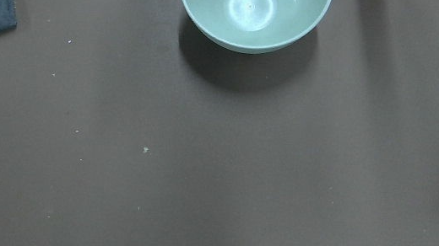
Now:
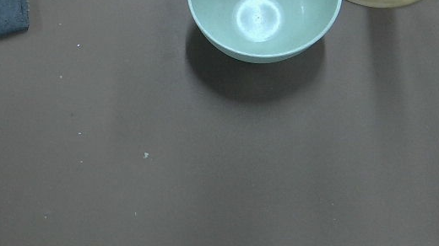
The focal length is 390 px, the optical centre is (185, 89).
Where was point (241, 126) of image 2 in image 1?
[238, 117]
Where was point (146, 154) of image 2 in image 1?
[145, 148]
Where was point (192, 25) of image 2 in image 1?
[185, 17]
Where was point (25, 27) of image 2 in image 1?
[13, 25]
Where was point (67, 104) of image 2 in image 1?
[62, 103]
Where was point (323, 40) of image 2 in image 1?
[317, 27]
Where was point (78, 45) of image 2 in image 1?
[69, 41]
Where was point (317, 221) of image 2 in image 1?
[317, 206]
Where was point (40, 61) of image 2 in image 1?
[31, 59]
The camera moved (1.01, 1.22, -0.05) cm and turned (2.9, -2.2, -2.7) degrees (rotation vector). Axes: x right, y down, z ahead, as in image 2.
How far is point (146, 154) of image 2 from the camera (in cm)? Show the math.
Match in image 1: (145, 148)
Lens distortion: small
With the camera's turn undone = (145, 148) rotated by (-2.9, 2.2, 2.7) degrees = (157, 167)
Disparity in y = 167 - 154 = 13 px
Pixels from centre = 167 - 89 = 78 px
Depth = (focal length × move down - pixels from centre × move ahead) / disparity = (390 × 1.22 - 78 × (-0.05)) / 13 = (475.8 - (-3.9)) / 13 = 479.7 / 13 = 36.9 cm
